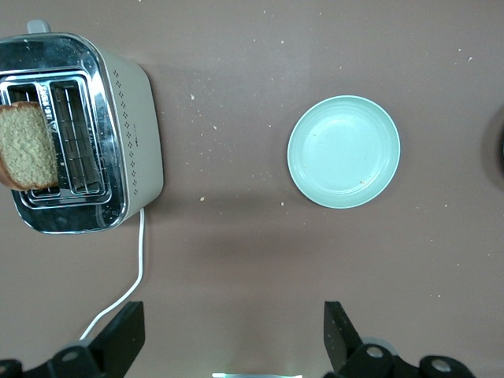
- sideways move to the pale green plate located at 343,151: 17.1 centimeters to the right
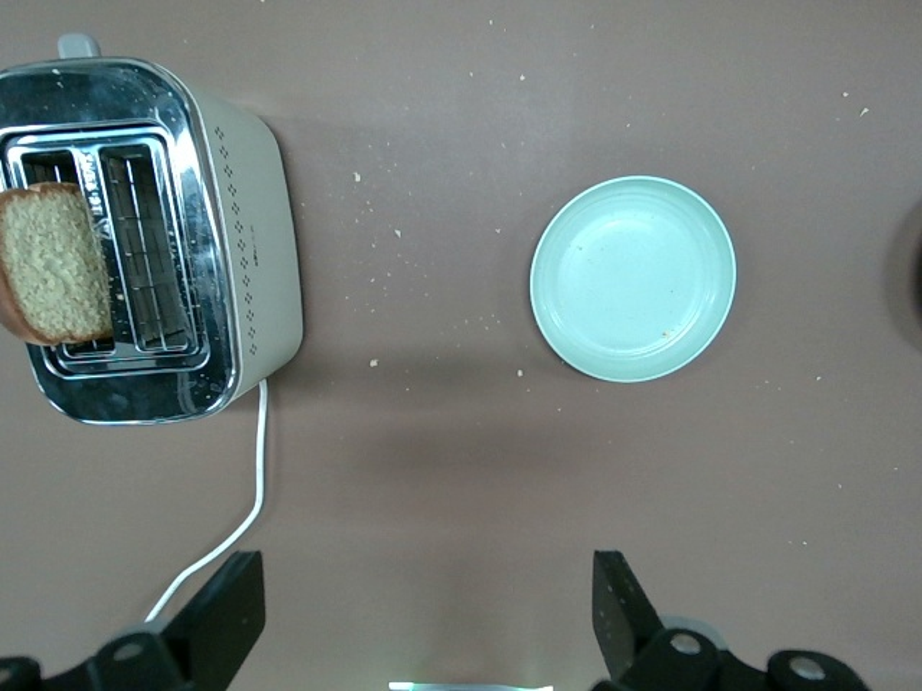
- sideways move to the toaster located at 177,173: 18.0 centimeters to the left
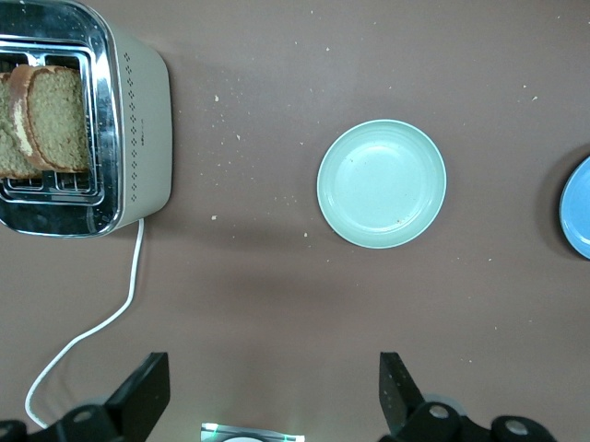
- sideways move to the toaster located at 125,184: 18.6 centimeters to the left
